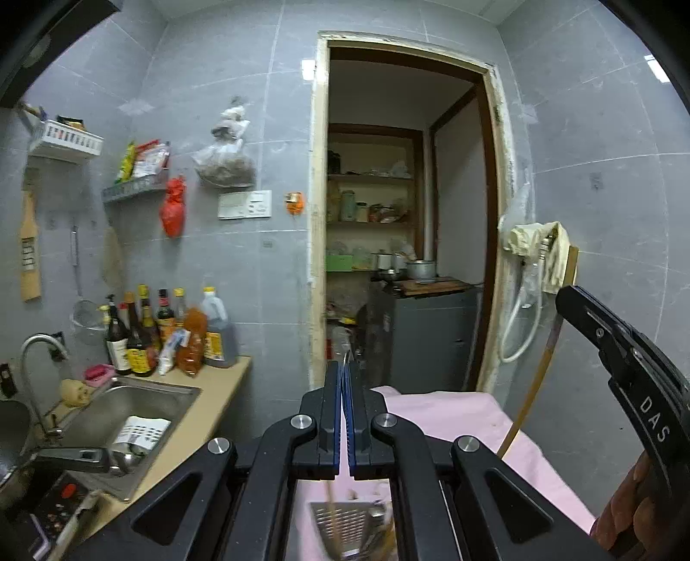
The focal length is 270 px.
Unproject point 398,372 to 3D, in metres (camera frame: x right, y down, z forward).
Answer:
(0.290, 0.359, 1.295)

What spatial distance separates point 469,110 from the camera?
3.688 feet

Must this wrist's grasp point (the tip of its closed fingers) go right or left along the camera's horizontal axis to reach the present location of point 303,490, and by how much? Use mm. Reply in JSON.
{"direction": "left", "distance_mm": 63}

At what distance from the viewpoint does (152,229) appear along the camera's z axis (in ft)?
2.407

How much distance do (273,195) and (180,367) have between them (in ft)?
2.000

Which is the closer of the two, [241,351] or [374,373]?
[241,351]

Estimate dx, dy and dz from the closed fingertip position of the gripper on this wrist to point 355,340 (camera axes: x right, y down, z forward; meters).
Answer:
(0.105, 0.248, 1.773)

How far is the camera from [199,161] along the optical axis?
614 mm

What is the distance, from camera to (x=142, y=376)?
0.638m

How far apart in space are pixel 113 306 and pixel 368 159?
204.5cm

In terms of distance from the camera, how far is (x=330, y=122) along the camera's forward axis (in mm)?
1762

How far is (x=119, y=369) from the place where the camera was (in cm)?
61.4

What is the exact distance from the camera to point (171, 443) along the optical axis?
41.1 centimetres

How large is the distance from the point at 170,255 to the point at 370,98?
1948 mm

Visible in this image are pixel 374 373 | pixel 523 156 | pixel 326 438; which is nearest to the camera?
pixel 326 438

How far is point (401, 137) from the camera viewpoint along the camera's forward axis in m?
1.827

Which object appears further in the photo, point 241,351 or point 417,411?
point 241,351

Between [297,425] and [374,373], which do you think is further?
[374,373]

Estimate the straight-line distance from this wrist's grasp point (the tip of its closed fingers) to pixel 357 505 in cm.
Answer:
20.1

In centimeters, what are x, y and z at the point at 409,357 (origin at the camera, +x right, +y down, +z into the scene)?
(34.1, 28.1, 128.4)

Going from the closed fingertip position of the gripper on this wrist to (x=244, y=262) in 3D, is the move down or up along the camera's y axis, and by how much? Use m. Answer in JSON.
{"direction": "up", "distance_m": 0.156}

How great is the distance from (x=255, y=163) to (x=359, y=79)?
144.9 centimetres

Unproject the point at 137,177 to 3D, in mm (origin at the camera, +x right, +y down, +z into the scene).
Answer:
(-640, -390, 585)

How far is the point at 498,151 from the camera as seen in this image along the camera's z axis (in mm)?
783

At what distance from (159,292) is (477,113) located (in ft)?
5.714

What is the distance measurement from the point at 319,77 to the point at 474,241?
3.769 feet

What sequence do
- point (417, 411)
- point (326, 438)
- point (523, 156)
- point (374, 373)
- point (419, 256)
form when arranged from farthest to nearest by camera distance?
point (419, 256) > point (374, 373) > point (523, 156) > point (417, 411) > point (326, 438)
